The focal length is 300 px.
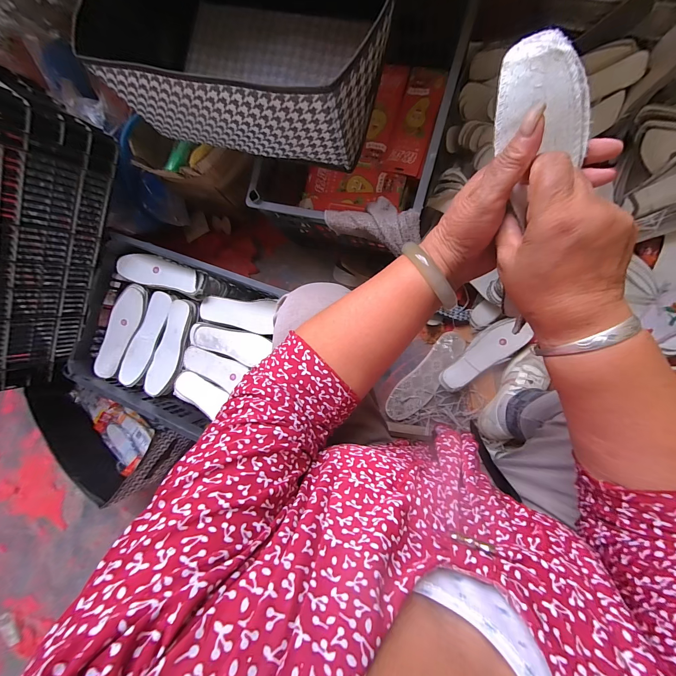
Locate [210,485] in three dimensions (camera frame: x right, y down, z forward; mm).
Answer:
(-84, 97, 198)

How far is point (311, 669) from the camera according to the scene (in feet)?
0.44

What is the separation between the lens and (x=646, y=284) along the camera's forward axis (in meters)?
0.65

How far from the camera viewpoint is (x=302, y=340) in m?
0.28

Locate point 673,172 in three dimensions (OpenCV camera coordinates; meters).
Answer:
(0.676, -0.332, 0.602)

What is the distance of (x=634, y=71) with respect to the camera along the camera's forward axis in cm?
57.4

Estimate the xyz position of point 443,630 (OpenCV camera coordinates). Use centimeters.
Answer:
(6.1, 16.9, 17.3)

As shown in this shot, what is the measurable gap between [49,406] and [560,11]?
1.50 metres

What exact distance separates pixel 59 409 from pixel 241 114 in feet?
3.17

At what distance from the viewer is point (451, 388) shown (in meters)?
0.72

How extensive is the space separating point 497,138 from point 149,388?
2.590ft

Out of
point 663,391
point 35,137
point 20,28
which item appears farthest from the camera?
point 20,28

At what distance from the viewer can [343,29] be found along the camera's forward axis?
1.894ft

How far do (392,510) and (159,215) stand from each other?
2.951ft

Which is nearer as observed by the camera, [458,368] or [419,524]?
[419,524]

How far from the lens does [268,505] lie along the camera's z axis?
7.98 inches

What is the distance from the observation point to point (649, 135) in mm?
589

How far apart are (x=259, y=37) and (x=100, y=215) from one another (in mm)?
479

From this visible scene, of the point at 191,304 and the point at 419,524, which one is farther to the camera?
the point at 191,304

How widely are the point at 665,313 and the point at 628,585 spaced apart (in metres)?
0.68

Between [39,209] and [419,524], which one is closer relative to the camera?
[419,524]

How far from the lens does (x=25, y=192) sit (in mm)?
509

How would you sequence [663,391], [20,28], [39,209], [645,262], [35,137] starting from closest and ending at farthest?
[663,391]
[35,137]
[39,209]
[645,262]
[20,28]
